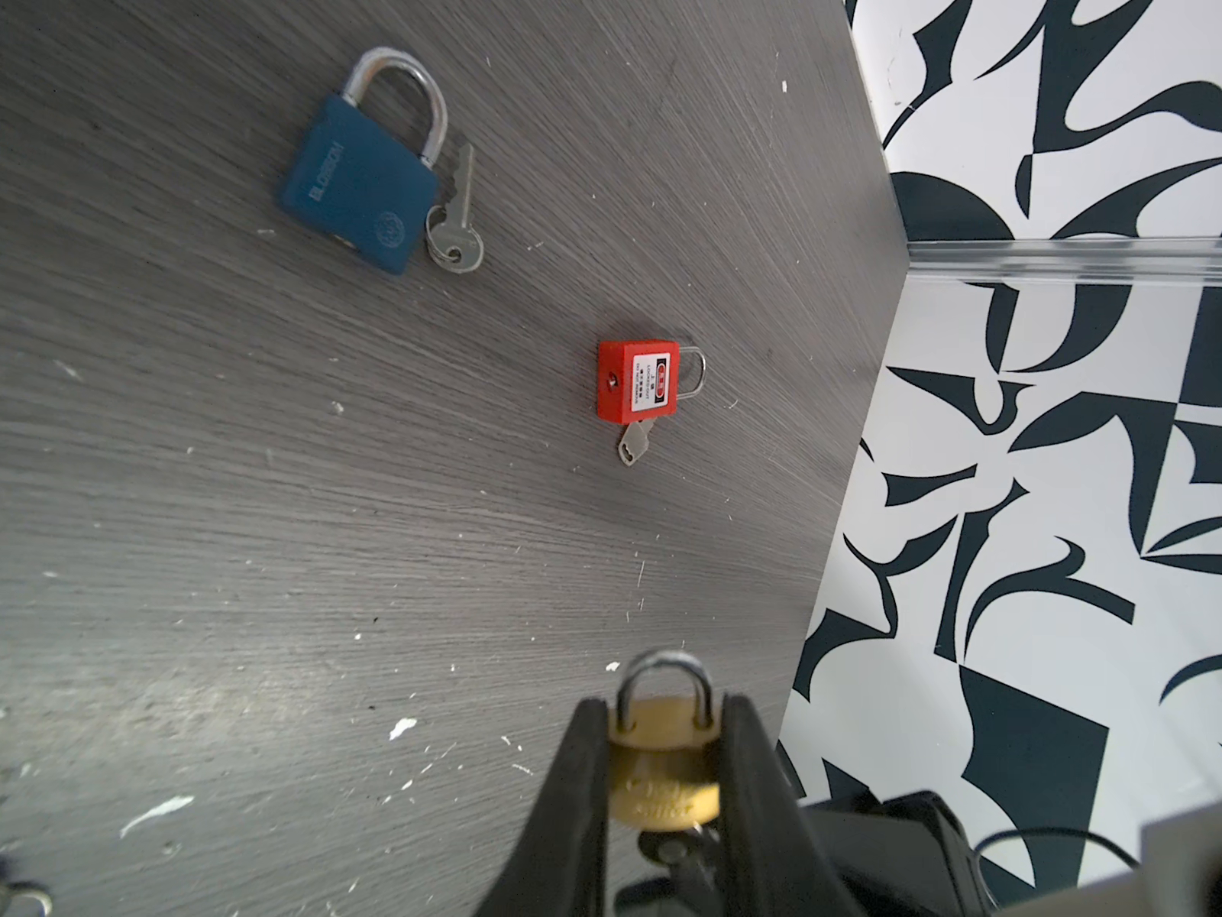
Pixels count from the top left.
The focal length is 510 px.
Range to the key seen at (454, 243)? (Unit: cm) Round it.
Roughly 19cm.
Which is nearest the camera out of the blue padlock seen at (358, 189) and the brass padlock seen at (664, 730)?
The brass padlock.
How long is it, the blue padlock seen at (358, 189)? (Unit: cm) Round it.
Roughly 6cm.
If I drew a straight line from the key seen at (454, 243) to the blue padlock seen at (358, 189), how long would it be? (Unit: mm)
Roughly 39mm.
